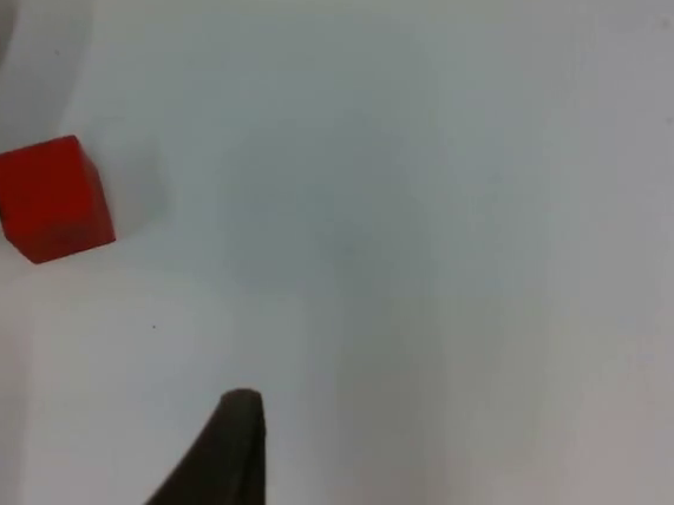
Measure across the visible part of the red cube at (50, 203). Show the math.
Actual size ≈ 6.5 cm
Endpoints: (34, 145), (66, 255)
Apparent size = √((66 − 34)² + (255 − 145)²) = 115 px
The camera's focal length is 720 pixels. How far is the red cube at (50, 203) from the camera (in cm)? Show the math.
Depth = focal length × actual size / apparent size = 720 × 6.5 / 115 = 40.7 cm
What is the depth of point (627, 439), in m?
0.385
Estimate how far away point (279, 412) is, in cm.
39.2
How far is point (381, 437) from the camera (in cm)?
38.7
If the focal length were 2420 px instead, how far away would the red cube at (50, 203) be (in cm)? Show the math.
Depth = focal length × actual size / apparent size = 2420 × 6.5 / 115 = 136.8 cm
